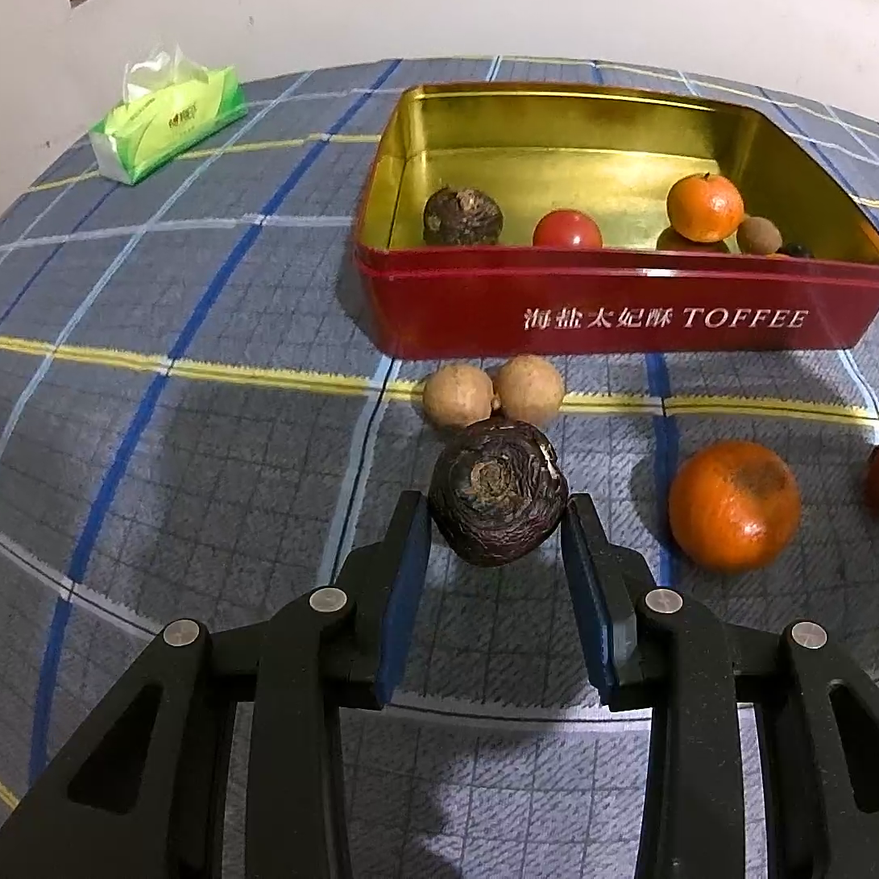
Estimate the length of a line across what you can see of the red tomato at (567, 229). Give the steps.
True span ≈ 2.8 cm
Endpoints: (535, 228), (599, 230)
Span in pixels = √((599 - 535)² + (230 - 228)²) = 64 px
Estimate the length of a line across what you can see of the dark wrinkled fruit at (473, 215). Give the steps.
True span ≈ 3.7 cm
Endpoints: (422, 215), (503, 215)
Span in pixels = 503 - 422 = 81 px
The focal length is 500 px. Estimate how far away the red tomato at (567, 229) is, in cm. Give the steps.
Distance = focal length · true span / span in pixels = 500 · 2.8 / 64 = 21.9 cm
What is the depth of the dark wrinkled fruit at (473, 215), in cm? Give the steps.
Distance = focal length · true span / span in pixels = 500 · 3.7 / 81 = 22.8 cm
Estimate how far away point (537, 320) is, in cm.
17.7
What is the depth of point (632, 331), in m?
0.184
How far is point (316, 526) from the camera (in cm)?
14.9
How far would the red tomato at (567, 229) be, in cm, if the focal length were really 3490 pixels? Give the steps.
Distance = focal length · true span / span in pixels = 3490 · 2.8 / 64 = 152.7 cm
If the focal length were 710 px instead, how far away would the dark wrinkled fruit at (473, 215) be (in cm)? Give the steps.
Distance = focal length · true span / span in pixels = 710 · 3.7 / 81 = 32.4 cm
